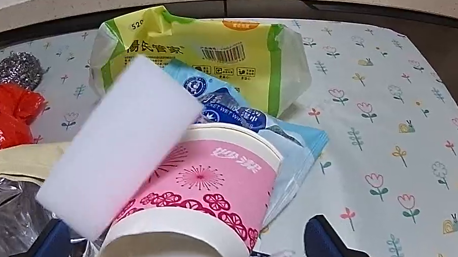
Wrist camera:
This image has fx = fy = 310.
Q: Keeping the blue wipes packet at (237, 112) where it is, which way must the steel scourer be moved to reach it, right or left?
A: right
Q: Is a finger opening of 5 centimeters too small for the white foam block at (126, 147)? Yes or no?
A: No.
Q: If the robot picked up the blue wipes packet at (237, 112), which horizontal direction would it need to carry it to reach the white foam block at (126, 147)?
A: left
Q: Is the white foam block at (126, 147) farther from the camera or closer to it than the blue wipes packet at (237, 112)?
A: closer
Q: Imagine someone sliding the steel scourer over to the pink-and-white paper cup. Right or left, in the image?
A: right
